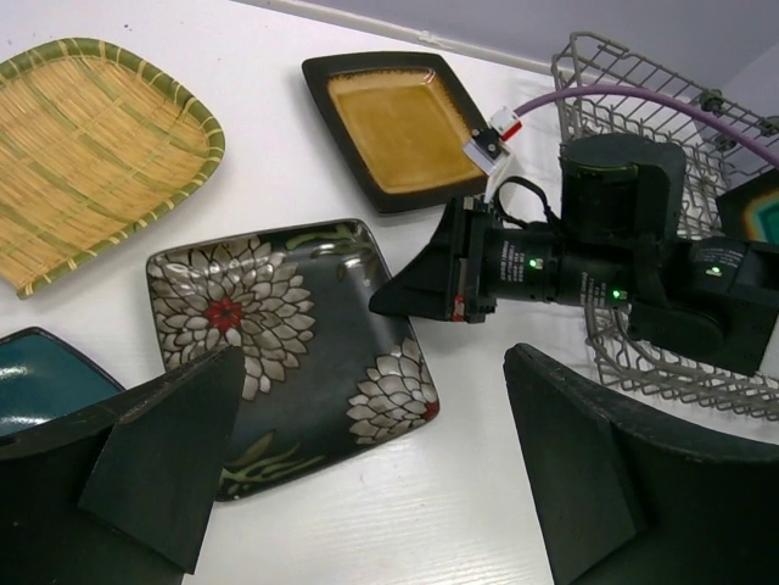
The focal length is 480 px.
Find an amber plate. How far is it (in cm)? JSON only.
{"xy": [398, 112], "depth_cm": 52.9}
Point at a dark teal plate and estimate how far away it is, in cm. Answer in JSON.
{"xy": [50, 380], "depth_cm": 30.1}
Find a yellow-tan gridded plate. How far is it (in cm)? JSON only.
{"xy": [106, 143], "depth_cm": 38.2}
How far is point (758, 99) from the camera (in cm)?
77.1
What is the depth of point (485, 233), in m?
0.355
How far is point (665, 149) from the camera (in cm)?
28.3
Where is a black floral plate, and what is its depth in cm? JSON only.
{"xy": [338, 384], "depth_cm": 38.2}
